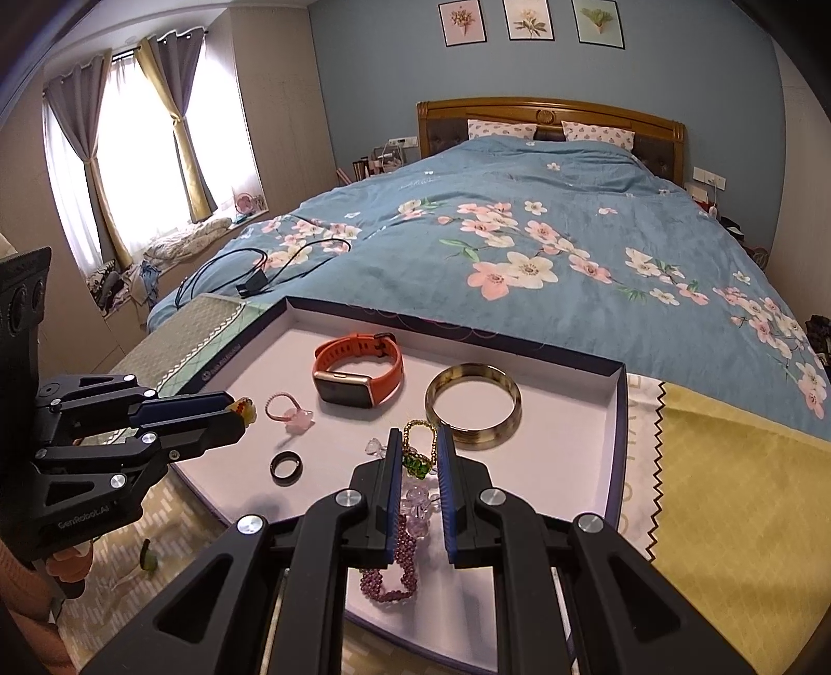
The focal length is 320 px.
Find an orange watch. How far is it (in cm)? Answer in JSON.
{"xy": [338, 388], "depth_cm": 20.8}
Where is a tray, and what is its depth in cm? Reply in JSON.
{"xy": [564, 460], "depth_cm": 16.7}
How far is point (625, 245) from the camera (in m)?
0.60
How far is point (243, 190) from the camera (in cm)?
204.4
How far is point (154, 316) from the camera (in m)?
0.74
